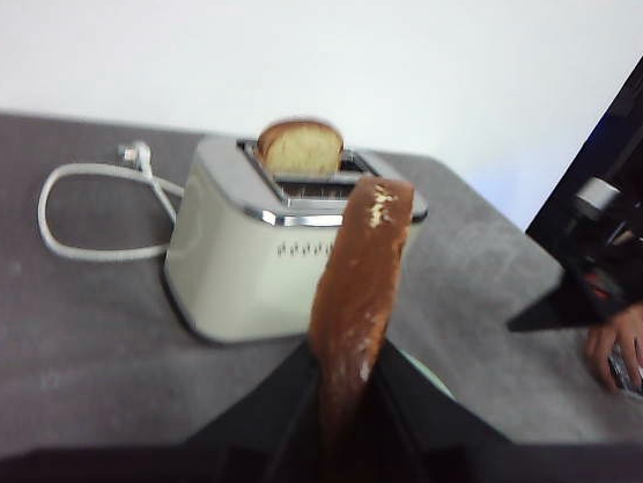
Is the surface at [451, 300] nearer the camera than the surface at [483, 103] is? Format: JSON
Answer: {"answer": true}
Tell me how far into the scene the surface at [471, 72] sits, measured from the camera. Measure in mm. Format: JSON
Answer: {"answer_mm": 1194}
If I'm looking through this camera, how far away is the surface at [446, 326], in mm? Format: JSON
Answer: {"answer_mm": 733}
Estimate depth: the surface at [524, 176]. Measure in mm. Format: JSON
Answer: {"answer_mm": 1647}
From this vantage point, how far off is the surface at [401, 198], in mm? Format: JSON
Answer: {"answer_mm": 117}
